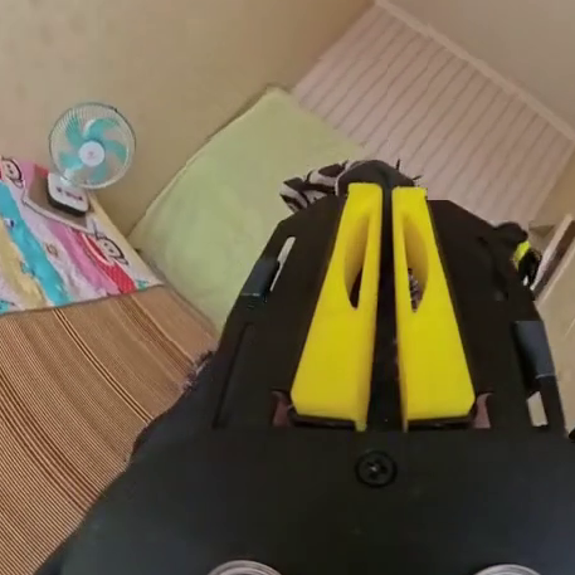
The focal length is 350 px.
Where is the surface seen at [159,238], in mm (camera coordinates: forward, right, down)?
(2468, -908, -301)

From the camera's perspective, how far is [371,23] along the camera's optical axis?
2558 millimetres

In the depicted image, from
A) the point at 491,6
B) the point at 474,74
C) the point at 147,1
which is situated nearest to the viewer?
the point at 147,1

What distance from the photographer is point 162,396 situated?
1.072 metres

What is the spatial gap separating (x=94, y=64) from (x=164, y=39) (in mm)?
390

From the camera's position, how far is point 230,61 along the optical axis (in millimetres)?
1956

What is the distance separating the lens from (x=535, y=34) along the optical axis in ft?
5.350

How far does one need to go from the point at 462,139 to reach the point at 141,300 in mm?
2543

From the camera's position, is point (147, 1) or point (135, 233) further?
point (135, 233)

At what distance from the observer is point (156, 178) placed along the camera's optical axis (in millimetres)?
2278

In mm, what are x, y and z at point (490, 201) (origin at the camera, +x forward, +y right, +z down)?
(2383, 1563, -621)

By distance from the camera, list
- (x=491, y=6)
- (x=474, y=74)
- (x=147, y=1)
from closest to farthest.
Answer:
1. (x=147, y=1)
2. (x=491, y=6)
3. (x=474, y=74)

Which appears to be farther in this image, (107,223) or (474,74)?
(474,74)

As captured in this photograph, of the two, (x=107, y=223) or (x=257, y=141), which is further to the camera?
(x=257, y=141)

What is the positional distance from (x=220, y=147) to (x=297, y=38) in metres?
1.011

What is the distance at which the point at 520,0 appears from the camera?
1.462 m

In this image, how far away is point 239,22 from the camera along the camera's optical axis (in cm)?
172.1

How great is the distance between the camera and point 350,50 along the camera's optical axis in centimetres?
259.7

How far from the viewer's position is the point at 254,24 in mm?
1824

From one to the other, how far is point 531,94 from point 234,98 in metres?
2.520

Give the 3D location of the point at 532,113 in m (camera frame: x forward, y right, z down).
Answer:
(2.306, 2.114, -1.460)

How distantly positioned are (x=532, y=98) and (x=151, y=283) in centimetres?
320.5

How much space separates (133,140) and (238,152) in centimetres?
110.3
